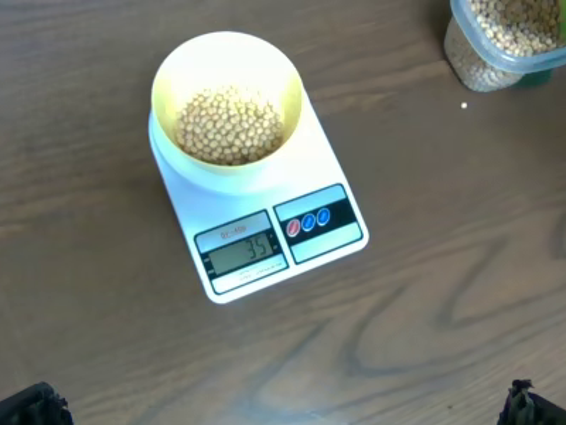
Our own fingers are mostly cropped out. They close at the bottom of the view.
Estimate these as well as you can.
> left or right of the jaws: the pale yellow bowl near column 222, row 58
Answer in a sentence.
The pale yellow bowl lies to the gripper's left.
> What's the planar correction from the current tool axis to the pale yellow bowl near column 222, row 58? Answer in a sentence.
In the end effector's frame, pointing the fingers straight at the pale yellow bowl near column 222, row 58 calls for a shift of 5.4 cm to the left and 5.1 cm up.
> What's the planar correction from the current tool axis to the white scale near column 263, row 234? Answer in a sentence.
The alignment correction needed for the white scale near column 263, row 234 in the tool frame is 2.1 cm to the left and 8.6 cm down.
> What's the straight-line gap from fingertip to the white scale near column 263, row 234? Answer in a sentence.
The gap from the gripper tips to the white scale is around 30.7 cm.
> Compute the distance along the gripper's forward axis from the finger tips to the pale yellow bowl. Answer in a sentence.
The approach depth from the fingertips to the pale yellow bowl is about 34.2 cm.
